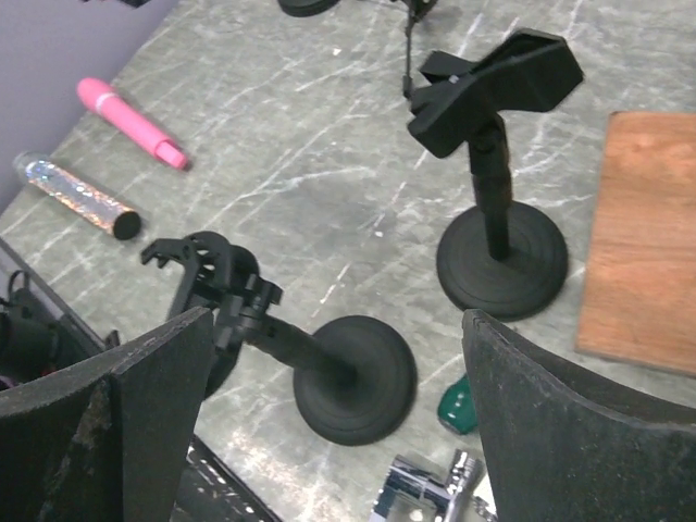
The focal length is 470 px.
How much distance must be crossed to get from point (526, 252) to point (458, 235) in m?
0.060

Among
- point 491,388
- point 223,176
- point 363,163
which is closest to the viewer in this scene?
point 491,388

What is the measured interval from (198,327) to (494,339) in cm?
8.1

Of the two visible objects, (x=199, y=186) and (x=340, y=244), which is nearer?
(x=340, y=244)

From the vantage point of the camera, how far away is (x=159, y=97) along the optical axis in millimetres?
650

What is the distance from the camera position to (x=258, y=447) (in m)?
0.420

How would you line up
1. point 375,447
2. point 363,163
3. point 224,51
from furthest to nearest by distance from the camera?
1. point 224,51
2. point 363,163
3. point 375,447

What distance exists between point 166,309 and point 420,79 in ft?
1.219

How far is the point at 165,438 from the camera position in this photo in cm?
11.3

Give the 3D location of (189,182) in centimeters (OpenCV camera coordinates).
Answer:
(-19.1, -9.5, 56.9)

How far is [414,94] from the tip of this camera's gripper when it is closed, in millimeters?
145

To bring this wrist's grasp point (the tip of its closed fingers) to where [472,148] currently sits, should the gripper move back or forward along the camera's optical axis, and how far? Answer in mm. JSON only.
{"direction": "forward", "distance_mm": 105}

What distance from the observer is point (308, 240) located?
0.484 meters

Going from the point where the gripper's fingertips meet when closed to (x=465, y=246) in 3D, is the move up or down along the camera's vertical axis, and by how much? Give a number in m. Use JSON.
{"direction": "up", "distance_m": 0.031}

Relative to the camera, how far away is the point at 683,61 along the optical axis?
425 millimetres

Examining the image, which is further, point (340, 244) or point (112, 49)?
point (112, 49)

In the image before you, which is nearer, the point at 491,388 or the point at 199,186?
the point at 491,388

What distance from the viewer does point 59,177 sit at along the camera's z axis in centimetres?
59.4

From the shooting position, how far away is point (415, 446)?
377 millimetres

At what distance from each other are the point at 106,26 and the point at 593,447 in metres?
0.829

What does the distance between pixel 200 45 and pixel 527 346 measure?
0.690 meters

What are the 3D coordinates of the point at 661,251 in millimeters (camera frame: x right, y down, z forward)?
(244, -7, 361)

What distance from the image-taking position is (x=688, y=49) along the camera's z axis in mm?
428

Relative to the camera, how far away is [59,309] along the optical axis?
55.9cm

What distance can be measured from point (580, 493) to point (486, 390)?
0.050 metres

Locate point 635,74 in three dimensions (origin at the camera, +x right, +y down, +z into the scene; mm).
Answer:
(270, -175, 436)

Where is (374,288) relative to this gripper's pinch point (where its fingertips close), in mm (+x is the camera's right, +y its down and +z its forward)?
(29, 8, 291)
